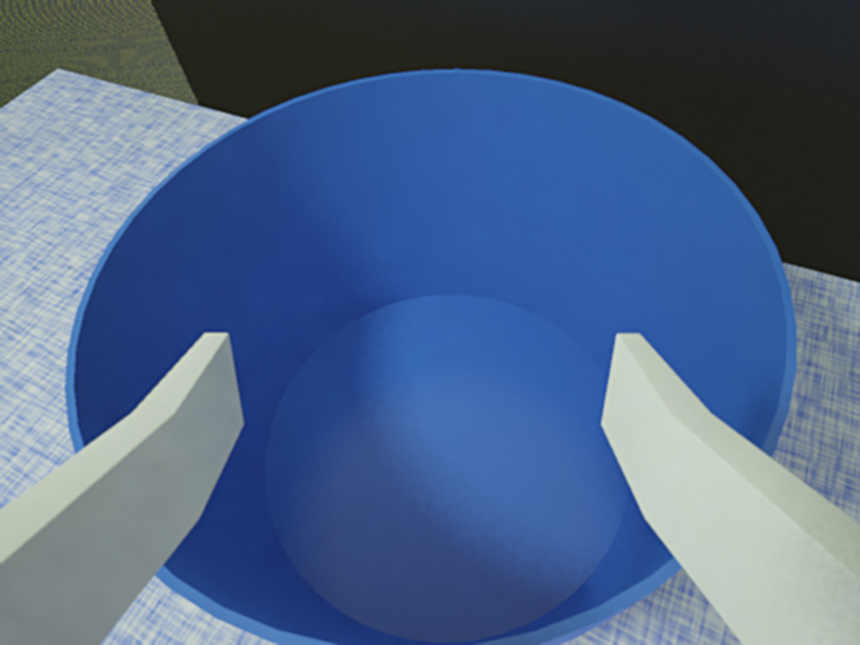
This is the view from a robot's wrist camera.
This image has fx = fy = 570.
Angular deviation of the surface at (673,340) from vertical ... 7°
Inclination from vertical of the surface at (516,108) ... 1°
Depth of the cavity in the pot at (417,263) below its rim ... 6 inches
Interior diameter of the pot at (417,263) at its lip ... 9 inches
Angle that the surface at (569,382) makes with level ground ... 0°
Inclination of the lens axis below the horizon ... 54°
